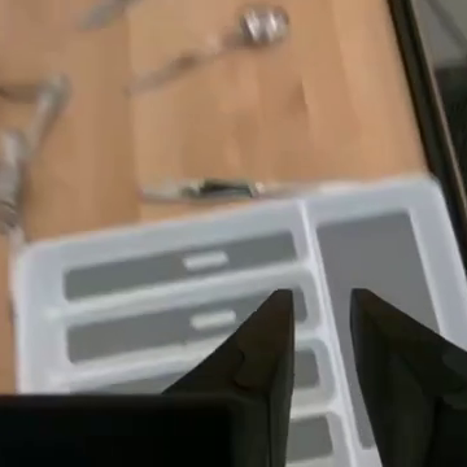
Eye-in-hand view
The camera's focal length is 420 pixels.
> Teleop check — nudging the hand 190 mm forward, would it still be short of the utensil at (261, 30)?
yes
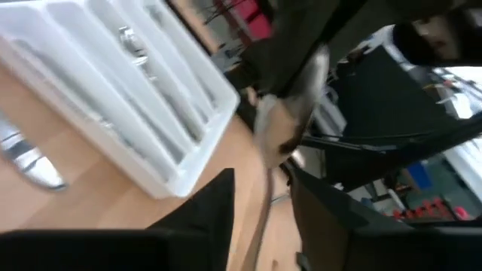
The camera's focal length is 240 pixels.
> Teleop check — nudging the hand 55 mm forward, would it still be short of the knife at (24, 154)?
yes
